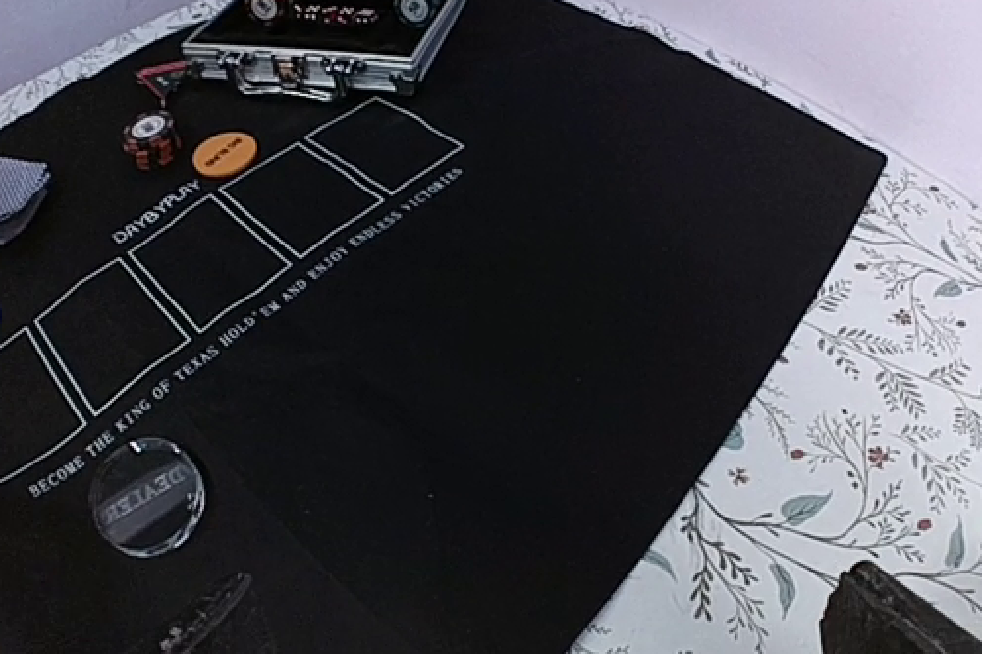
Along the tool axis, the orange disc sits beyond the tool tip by 37.4 cm.
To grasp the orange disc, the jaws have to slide left.
